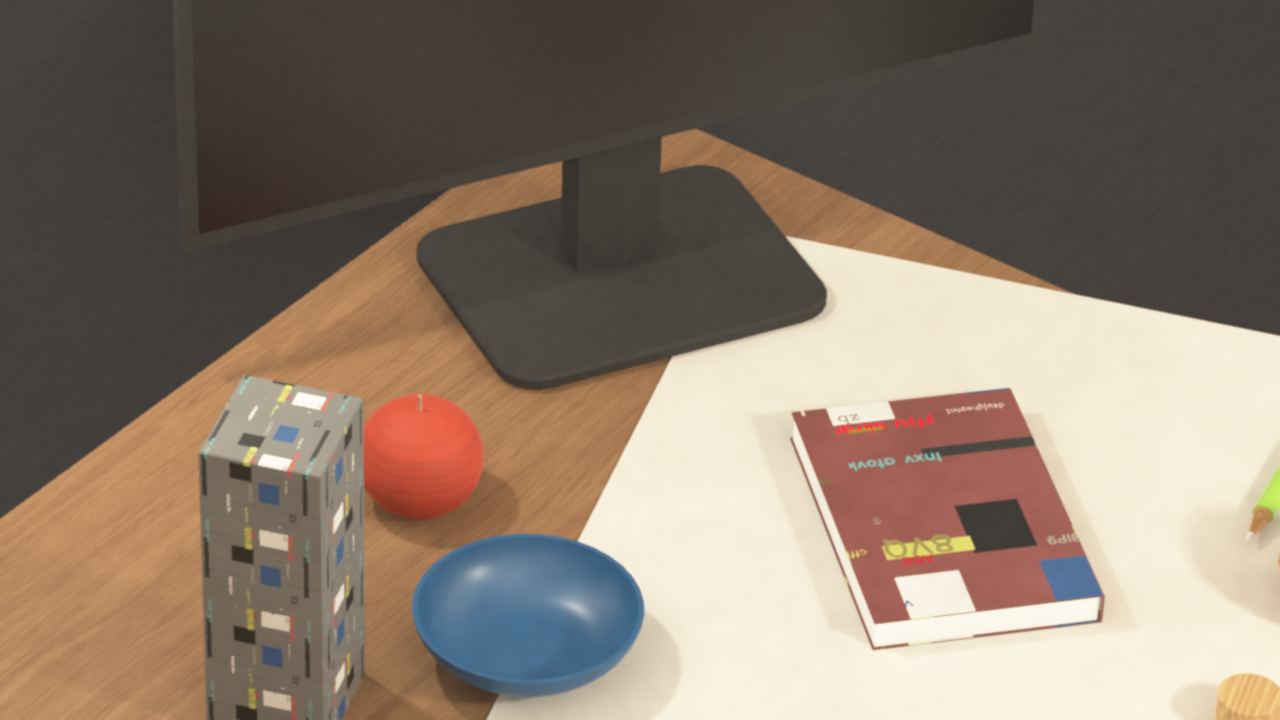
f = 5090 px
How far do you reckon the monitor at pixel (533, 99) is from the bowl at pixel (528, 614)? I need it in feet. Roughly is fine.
1

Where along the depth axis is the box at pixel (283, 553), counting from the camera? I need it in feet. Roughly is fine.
9

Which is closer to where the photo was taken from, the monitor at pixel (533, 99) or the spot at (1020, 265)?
monitor at pixel (533, 99)

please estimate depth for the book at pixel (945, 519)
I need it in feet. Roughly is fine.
10

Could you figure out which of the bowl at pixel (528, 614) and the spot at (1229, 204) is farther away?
spot at (1229, 204)

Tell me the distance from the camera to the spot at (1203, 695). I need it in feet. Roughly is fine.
9

